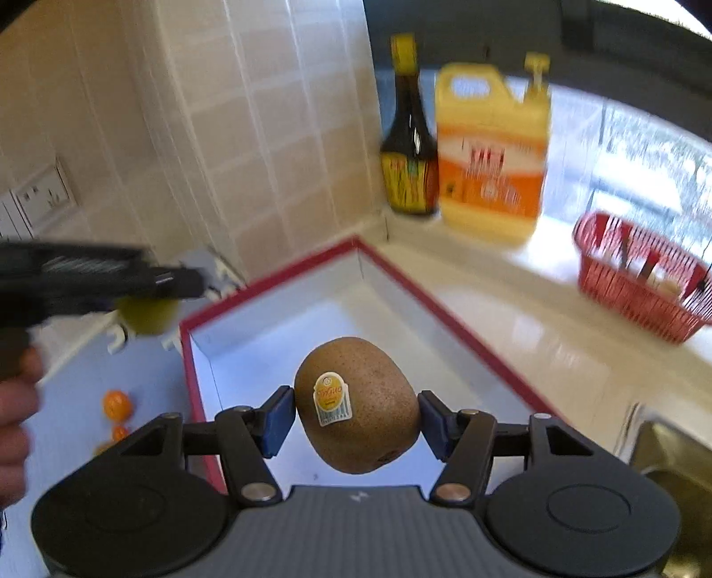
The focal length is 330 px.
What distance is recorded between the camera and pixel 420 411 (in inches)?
4.70

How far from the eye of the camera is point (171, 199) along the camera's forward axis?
1.453 ft

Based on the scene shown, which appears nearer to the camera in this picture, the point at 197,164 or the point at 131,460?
the point at 131,460

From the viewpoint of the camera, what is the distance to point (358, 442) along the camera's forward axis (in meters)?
0.110

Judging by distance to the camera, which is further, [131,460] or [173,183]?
[173,183]

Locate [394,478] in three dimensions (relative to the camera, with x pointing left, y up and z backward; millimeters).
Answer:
(-28, -132, -245)

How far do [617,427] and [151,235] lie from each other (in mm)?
668

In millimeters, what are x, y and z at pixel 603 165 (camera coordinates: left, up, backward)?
(-308, 190, -305)

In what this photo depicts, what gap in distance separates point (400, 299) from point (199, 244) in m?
0.352

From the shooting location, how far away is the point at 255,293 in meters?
0.348

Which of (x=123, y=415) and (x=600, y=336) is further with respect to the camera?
(x=600, y=336)

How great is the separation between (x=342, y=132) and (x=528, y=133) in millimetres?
235

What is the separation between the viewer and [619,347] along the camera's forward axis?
0.313m

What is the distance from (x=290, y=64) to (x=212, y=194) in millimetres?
176

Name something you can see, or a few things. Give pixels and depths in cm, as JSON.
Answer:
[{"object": "red-rimmed white box", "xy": [276, 306], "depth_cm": 37.0}, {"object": "dark sauce bottle", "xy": [408, 147], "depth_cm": 40.8}, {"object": "yellow jug", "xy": [491, 151], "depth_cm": 33.6}]

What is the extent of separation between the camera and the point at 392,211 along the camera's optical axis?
0.505m

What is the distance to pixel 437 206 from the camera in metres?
0.475

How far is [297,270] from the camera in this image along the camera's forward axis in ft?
1.179
